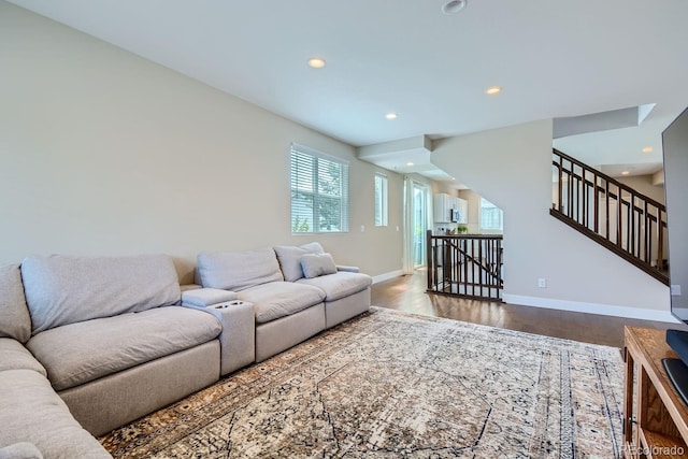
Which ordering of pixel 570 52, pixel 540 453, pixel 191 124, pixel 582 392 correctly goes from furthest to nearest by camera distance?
pixel 191 124 → pixel 570 52 → pixel 582 392 → pixel 540 453

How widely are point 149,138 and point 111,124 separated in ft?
0.95

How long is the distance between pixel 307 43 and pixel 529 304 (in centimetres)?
423

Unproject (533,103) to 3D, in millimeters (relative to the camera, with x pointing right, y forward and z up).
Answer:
(2237, 3523, 1483)

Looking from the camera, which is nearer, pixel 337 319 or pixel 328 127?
pixel 337 319

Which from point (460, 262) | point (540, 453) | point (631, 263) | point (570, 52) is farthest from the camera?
point (460, 262)

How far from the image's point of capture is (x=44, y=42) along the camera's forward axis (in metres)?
2.13

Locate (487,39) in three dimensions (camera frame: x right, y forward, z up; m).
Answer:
(1.11, 2.30, 1.47)

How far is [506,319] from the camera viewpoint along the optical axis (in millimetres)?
3510

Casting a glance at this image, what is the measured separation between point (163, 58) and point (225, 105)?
731 mm

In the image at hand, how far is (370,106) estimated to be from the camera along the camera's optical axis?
3.63m

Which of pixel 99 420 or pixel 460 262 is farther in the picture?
pixel 460 262

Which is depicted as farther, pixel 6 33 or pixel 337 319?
pixel 337 319

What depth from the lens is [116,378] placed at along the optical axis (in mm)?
1607

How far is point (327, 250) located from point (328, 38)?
3.04 m

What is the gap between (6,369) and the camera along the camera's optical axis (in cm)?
128

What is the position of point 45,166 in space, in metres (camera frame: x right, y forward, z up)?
(-2.13, 2.14, 0.45)

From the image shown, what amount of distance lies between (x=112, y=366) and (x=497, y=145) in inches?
194

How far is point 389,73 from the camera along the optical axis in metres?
2.84

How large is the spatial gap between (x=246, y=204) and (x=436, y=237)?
316cm

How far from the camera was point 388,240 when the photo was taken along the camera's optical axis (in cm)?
638

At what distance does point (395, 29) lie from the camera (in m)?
2.21

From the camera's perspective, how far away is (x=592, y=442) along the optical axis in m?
1.51
